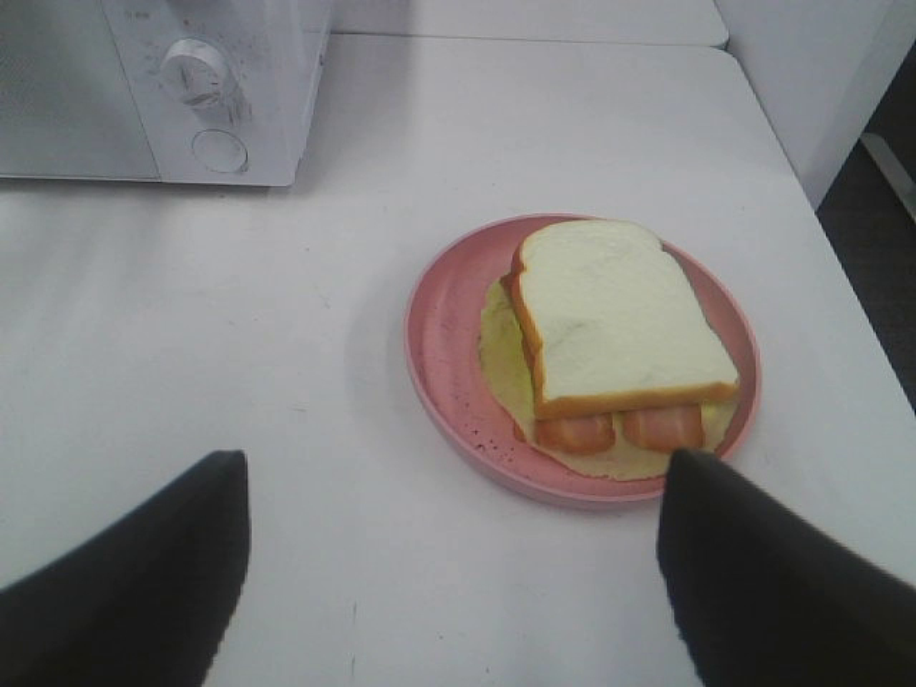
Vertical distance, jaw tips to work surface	24 cm
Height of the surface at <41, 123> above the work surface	6 cm
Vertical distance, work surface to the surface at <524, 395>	3 cm
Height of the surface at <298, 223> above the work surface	0 cm
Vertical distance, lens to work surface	36 cm
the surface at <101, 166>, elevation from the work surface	3 cm
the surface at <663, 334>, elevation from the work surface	5 cm
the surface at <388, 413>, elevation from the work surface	0 cm
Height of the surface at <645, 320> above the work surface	5 cm
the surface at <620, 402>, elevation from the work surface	4 cm
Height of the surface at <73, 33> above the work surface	13 cm
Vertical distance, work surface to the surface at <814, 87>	5 cm
